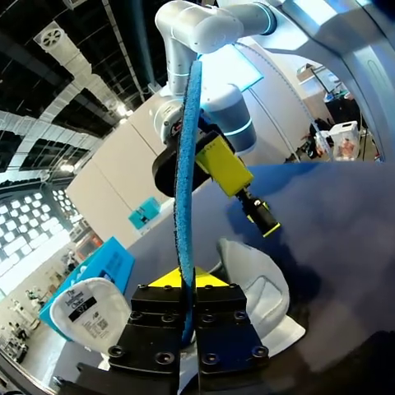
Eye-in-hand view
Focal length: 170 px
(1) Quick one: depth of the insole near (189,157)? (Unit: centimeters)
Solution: Around 8.9 cm.
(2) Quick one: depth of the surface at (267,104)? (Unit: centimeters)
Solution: Around 202.7 cm.
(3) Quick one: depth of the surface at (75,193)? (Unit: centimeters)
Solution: Around 225.3 cm.
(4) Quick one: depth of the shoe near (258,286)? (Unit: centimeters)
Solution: Around 10.7 cm.
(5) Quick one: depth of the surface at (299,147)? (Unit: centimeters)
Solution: Around 220.2 cm.
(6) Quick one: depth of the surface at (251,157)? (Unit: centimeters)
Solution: Around 220.6 cm.
